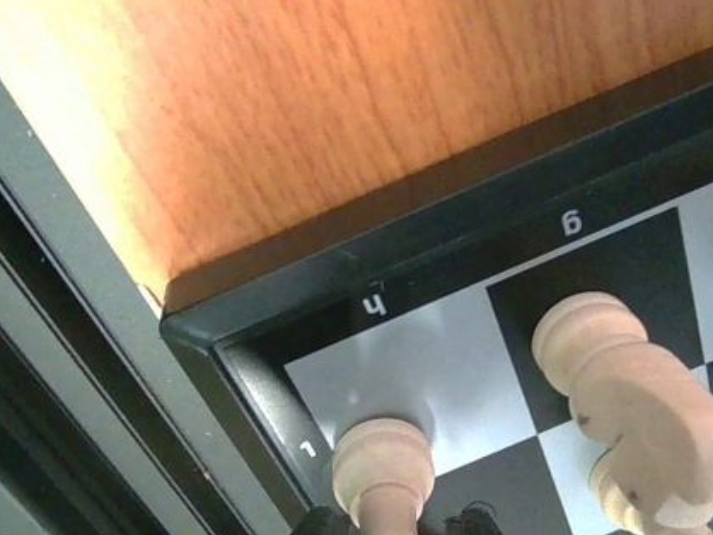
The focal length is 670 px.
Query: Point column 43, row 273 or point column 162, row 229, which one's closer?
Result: Point column 162, row 229
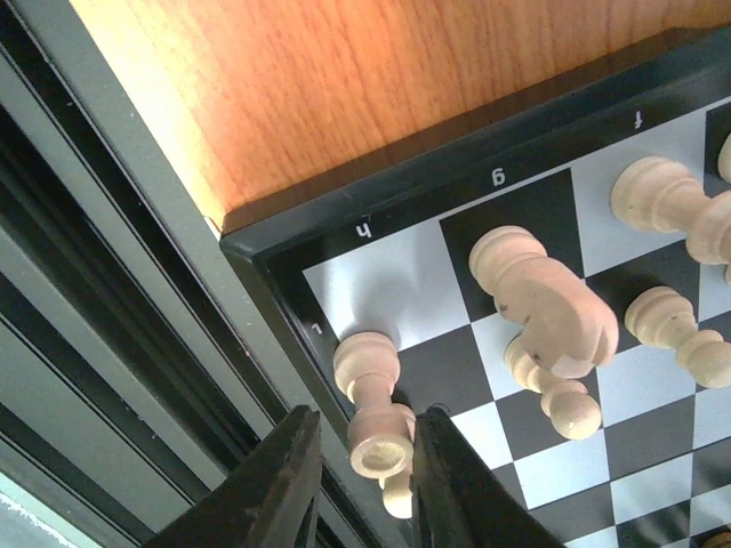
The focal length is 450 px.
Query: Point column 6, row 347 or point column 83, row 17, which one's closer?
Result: Point column 83, row 17
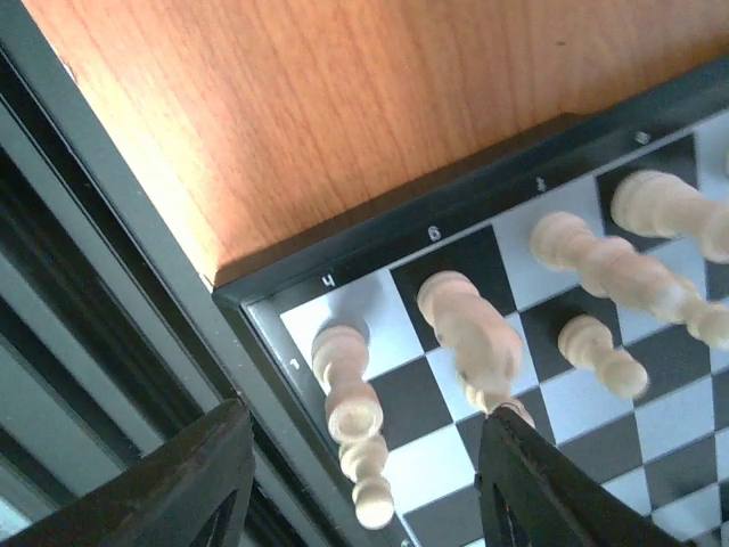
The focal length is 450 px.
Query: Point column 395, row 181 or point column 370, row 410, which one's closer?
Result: Point column 370, row 410
